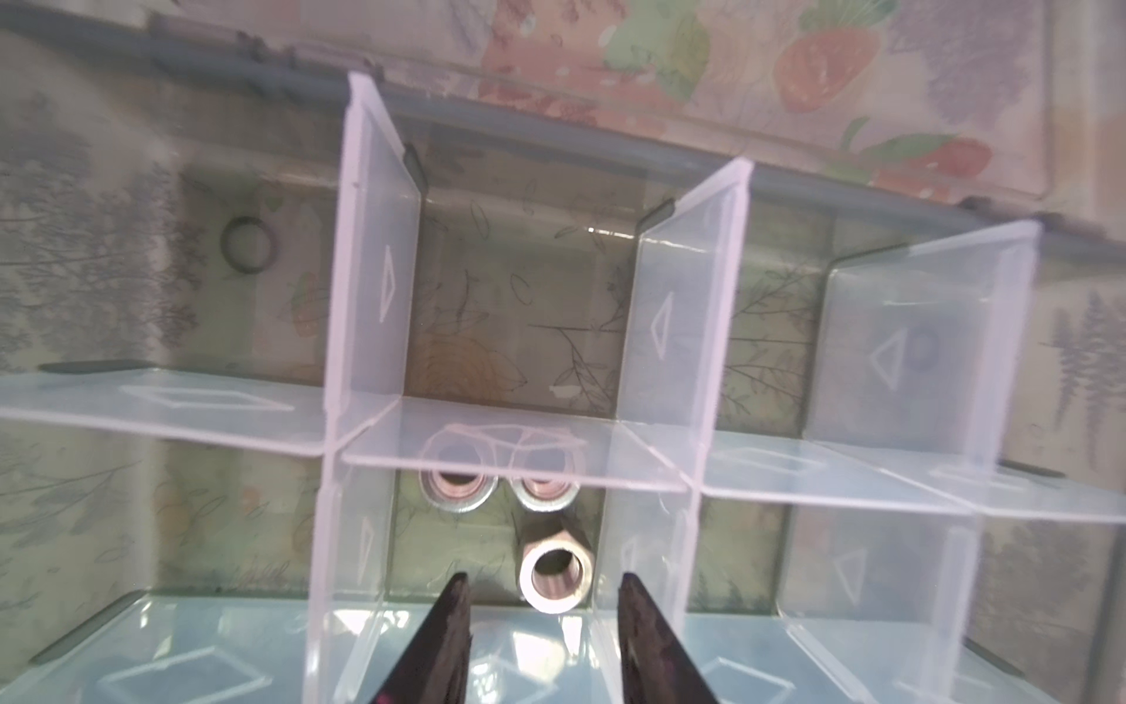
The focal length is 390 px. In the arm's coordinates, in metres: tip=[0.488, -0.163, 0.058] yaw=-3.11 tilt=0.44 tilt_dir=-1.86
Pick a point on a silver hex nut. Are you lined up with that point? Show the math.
Silver hex nut: pixel (556, 572)
Going straight down, the gripper lands at: (526, 525)
Error right in the image ≈ 0.009 m
Error up in the image ≈ -0.016 m
Image right, in the arm's axes = (cos(yaw), sin(yaw)) = (cos(-3.11), sin(-3.11)) = (-1.000, -0.032)
Image up, in the arm's axes = (-sin(yaw), cos(yaw)) = (0.032, -1.000)
Move = error right · image right + error up · image up = 0.009 · (-1.000, -0.032) + (-0.016) · (0.032, -1.000) = (-0.010, 0.016) m
New position = tip + move = (0.488, -0.163) + (-0.010, 0.016) = (0.478, -0.147) m
Length of the move = √((-0.010)² + 0.016²) = 0.019 m
Lined up (within 0.02 m)? 0.019 < 0.02, so yes
